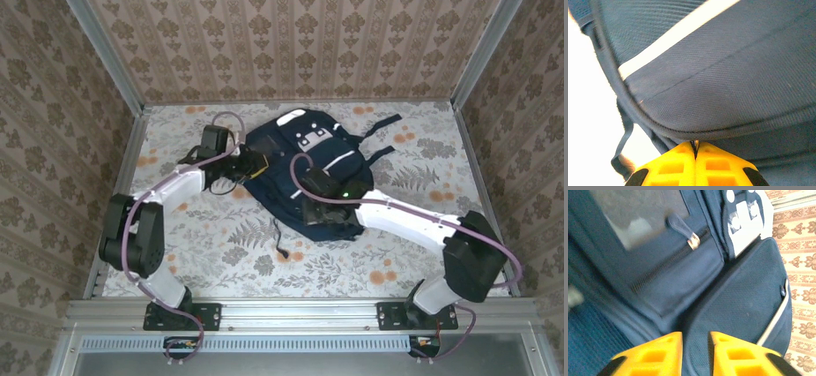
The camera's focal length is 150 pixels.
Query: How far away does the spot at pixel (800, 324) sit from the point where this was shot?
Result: 0.623 meters
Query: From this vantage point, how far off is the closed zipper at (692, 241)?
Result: 0.144 meters
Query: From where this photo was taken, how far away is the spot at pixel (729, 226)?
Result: 0.185 meters
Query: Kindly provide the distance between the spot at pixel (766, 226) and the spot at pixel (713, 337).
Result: 0.629 meters
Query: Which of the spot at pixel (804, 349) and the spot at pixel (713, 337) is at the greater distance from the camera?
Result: The spot at pixel (804, 349)
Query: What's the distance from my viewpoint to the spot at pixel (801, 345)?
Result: 0.619 meters
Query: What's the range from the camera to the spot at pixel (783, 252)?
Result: 0.676 meters
